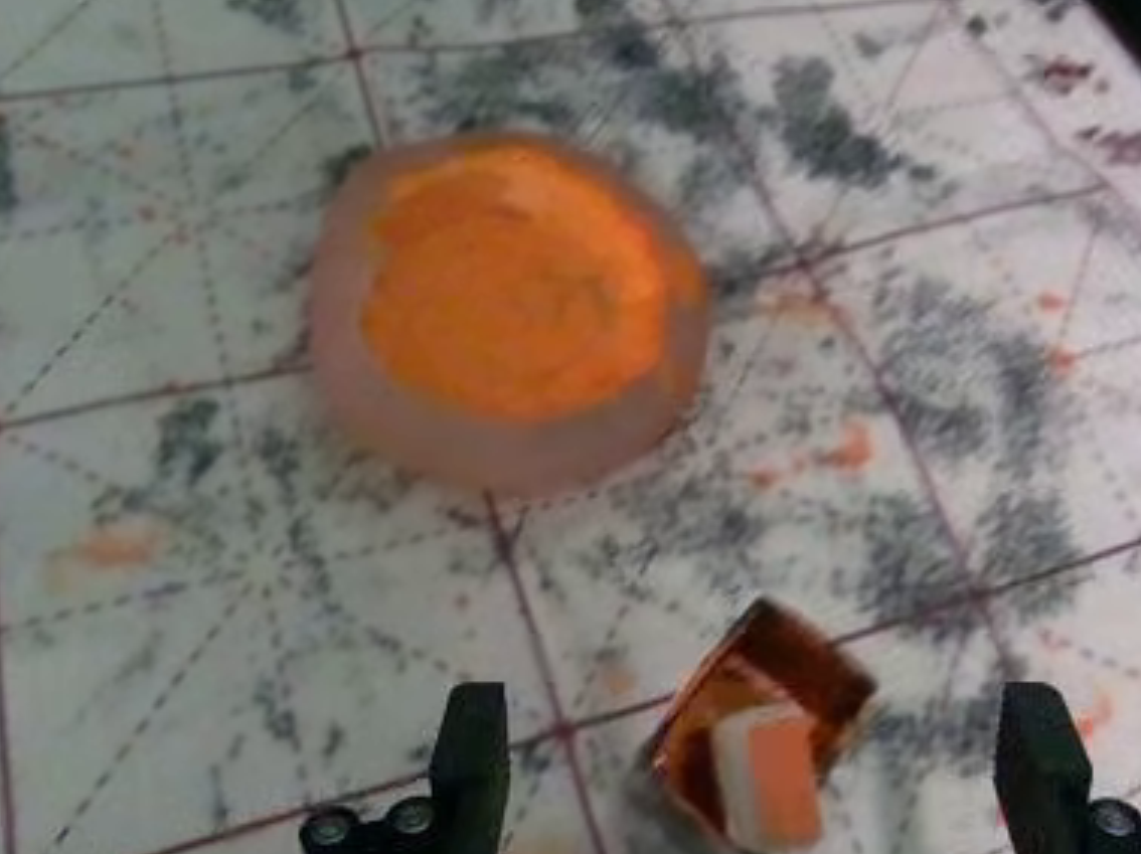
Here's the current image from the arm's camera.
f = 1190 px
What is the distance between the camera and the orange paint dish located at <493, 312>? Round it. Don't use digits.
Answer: eleven inches
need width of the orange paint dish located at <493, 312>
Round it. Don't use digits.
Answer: four inches
